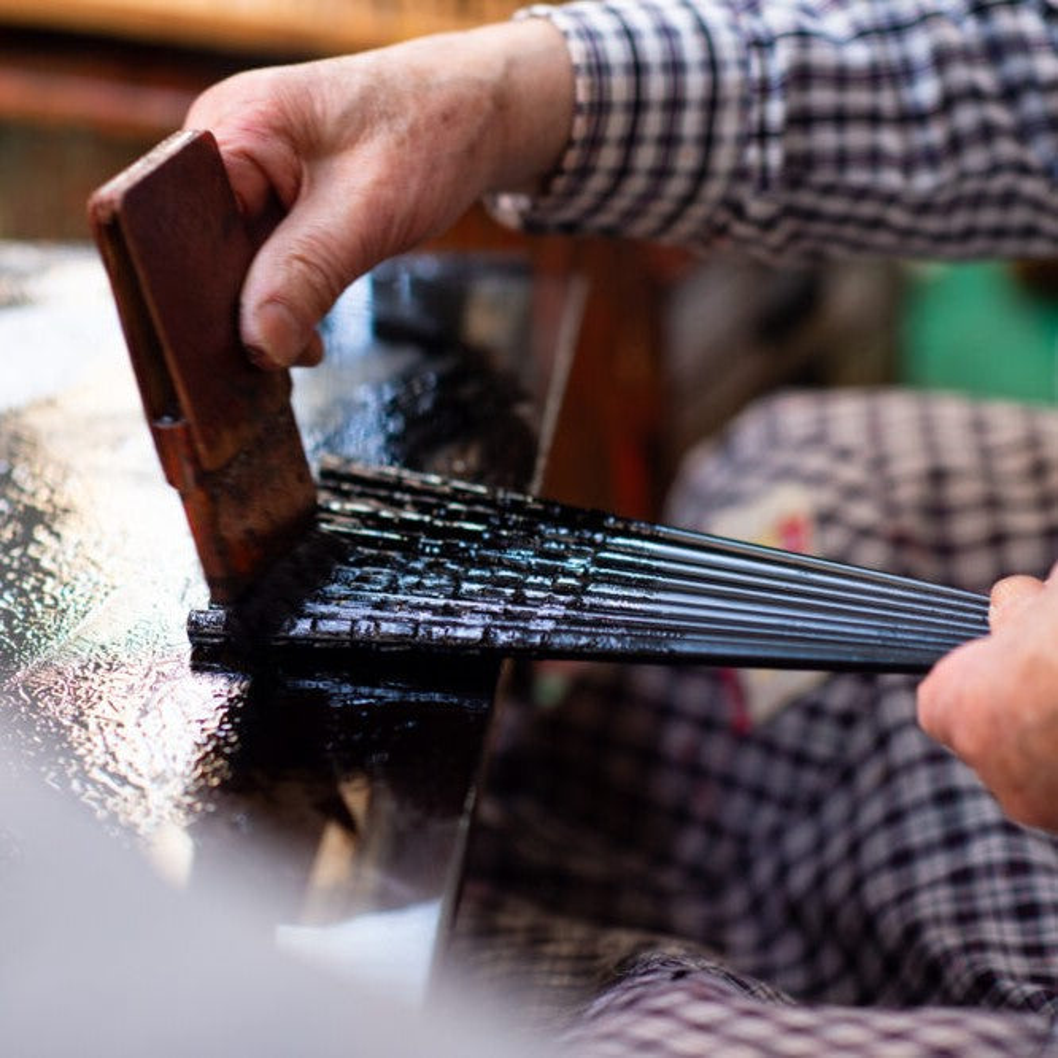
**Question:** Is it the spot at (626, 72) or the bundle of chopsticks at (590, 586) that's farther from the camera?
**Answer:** The spot at (626, 72)

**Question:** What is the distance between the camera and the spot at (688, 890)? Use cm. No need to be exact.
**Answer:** About 59cm

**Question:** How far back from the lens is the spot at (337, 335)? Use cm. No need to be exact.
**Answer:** About 59cm

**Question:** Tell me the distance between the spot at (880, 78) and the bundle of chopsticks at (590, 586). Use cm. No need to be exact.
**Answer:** About 23cm

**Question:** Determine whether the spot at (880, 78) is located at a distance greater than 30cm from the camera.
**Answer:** Yes

